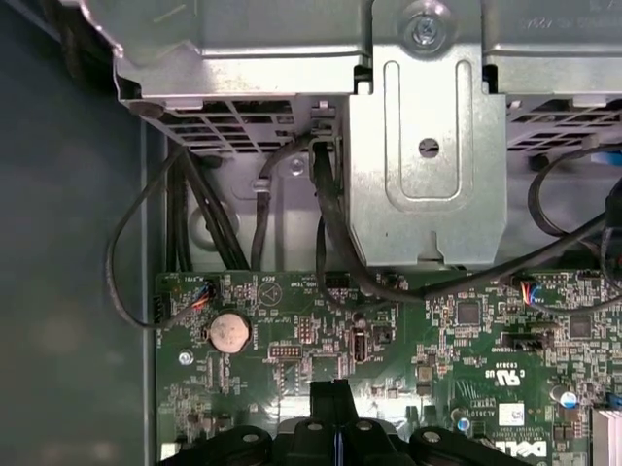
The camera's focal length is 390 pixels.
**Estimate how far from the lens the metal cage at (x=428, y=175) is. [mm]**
117 mm

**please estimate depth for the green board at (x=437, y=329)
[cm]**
20 cm

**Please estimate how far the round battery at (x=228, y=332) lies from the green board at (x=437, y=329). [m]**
0.11 m

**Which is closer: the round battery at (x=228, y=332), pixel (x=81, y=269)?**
Pixel (x=81, y=269)

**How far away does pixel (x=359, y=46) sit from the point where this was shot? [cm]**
12 cm

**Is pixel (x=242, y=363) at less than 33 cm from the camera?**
Yes

